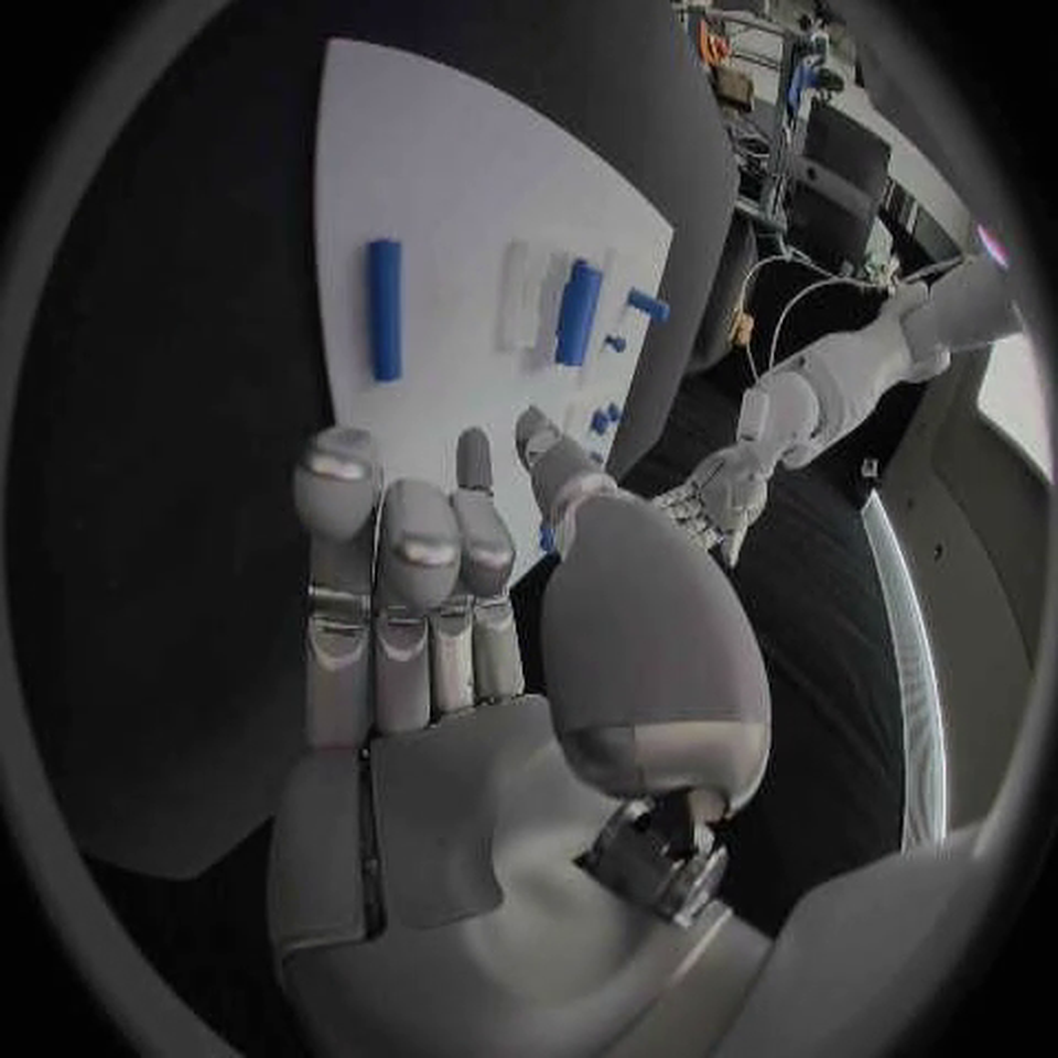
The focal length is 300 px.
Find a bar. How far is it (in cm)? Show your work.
Position in the image: (384, 311)
Opposite edges: (384, 241), (386, 382)
Apparent size = √((386 − 384)² + (382 − 241)²) = 141 px
Actual size ≈ 5.0 cm
Depth = focal length × actual size ÷ apparent size = 300 × 5.0 ÷ 141 = 10.6 cm
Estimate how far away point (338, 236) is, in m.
0.085
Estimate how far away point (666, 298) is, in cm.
35.8
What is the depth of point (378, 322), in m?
0.106
